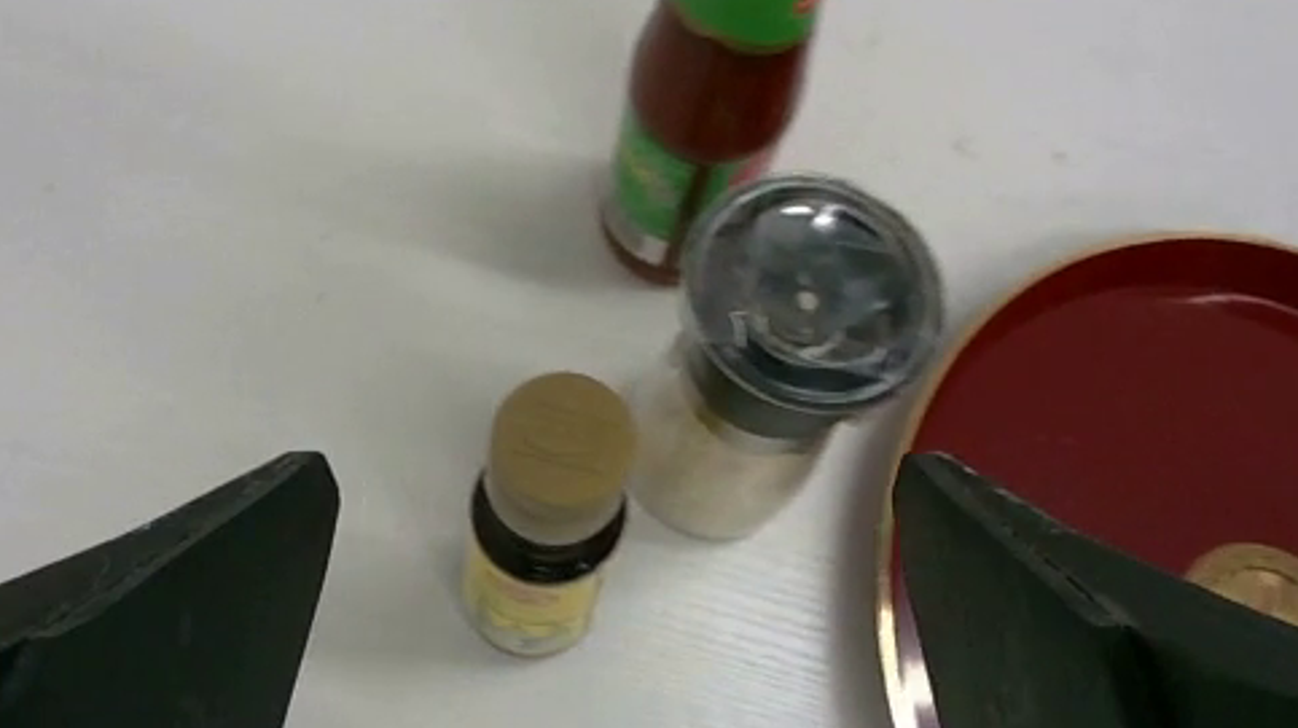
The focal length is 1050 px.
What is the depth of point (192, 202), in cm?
37.6
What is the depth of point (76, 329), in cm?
35.2
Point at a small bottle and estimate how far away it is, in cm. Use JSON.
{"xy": [721, 52], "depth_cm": 27.6}
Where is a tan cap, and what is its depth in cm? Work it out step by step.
Position in the image: (560, 466)
Edge pixels: (537, 523), (583, 376)
Apparent span = sqrt((583 - 537)**2 + (523 - 376)**2) = 154 px
Actual span ~ 3.0 cm
Depth = focal length * actual span / apparent span = 1050 * 3.0 / 154 = 20.5 cm
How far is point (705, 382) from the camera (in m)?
0.254
